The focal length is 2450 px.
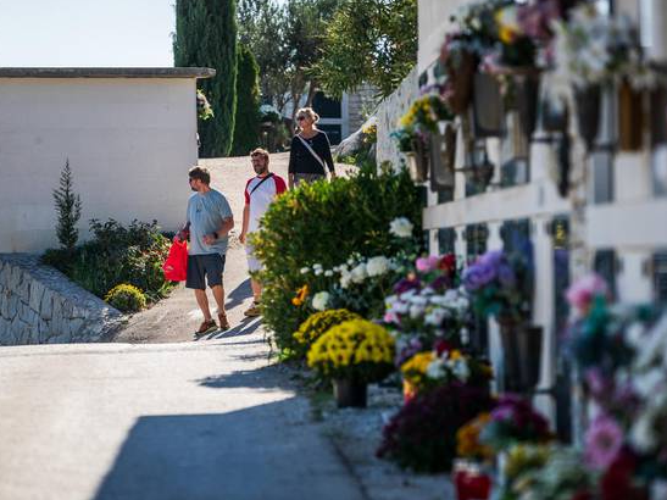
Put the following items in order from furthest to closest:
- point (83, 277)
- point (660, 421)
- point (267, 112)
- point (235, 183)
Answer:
point (267, 112)
point (235, 183)
point (83, 277)
point (660, 421)

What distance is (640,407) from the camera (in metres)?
8.27

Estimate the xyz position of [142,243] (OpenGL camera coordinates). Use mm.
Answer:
(-2759, 97, -35350)

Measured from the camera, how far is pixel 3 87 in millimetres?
36469

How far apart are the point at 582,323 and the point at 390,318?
6732mm

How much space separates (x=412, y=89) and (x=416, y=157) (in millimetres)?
3557

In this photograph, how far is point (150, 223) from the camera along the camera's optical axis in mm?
36810

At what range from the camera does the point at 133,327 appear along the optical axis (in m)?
31.0

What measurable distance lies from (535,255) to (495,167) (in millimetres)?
1960

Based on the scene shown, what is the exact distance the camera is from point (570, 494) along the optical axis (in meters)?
8.49

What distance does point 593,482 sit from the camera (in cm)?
855

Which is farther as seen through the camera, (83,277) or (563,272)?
(83,277)

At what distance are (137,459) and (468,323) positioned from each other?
2.75 meters

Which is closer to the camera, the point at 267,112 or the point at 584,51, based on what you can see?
the point at 584,51

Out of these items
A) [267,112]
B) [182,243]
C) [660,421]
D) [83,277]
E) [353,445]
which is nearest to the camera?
[660,421]

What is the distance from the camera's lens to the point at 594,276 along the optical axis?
384 inches

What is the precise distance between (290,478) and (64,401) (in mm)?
5839

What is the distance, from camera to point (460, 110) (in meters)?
13.7

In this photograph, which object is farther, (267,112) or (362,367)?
(267,112)

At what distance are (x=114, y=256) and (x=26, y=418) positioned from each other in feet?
59.7

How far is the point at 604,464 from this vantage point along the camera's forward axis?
8.41 metres

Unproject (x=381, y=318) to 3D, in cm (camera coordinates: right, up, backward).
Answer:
(36, -52, -1868)

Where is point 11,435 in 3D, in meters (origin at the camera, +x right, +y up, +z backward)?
(-1.99, -1.15, -15.15)
